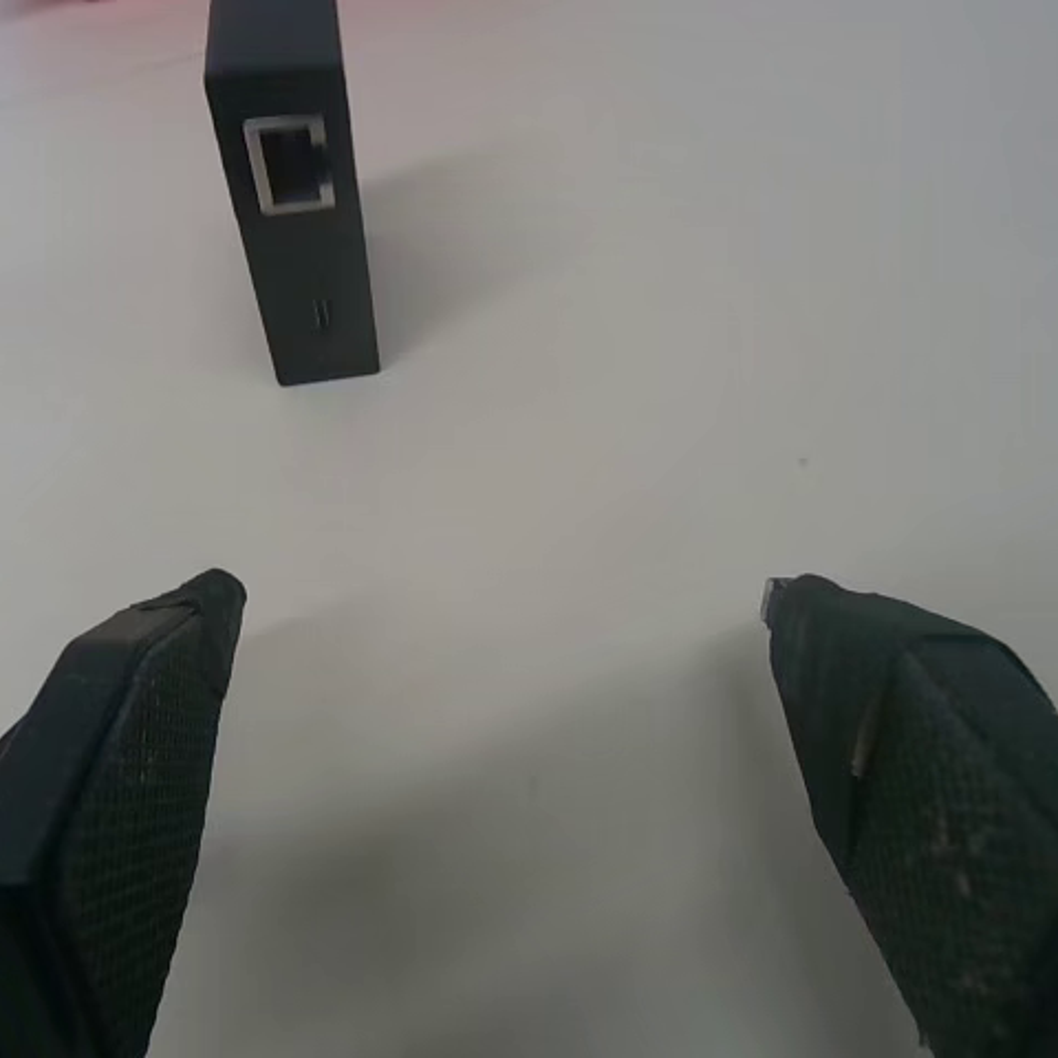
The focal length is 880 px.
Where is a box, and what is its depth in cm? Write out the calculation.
Pixel: (296, 186)
Endpoints: (231, 195), (356, 180)
Size in the image = sqrt((356 - 231)^2 + (195 - 180)^2) = 126 px
Actual size: about 2.0 cm
Distance = focal length * actual size / size in the image = 880 * 2.0 / 126 = 14.0 cm
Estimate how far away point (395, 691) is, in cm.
12.2
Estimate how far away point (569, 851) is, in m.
0.108
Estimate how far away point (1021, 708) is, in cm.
6.5
